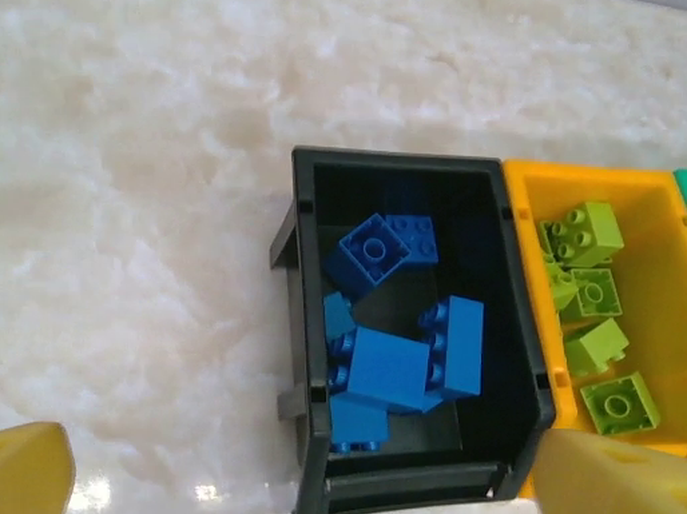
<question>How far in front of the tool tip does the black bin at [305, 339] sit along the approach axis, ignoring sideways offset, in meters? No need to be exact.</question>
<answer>That'd be 0.13 meters.</answer>
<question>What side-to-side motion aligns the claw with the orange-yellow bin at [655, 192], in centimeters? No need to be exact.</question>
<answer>22 centimeters to the right, more or less.</answer>
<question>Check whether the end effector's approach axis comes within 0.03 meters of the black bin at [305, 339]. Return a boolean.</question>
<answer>False</answer>
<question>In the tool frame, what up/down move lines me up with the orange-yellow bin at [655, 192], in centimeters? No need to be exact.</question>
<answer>It's 3 centimeters down in the gripper's frame.</answer>
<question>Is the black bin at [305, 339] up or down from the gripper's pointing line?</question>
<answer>It's down.</answer>
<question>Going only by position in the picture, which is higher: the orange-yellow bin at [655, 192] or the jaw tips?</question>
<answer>In the picture, the orange-yellow bin at [655, 192] appears higher than the jaw tips.</answer>
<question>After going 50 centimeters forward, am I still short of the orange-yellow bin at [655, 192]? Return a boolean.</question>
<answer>False</answer>
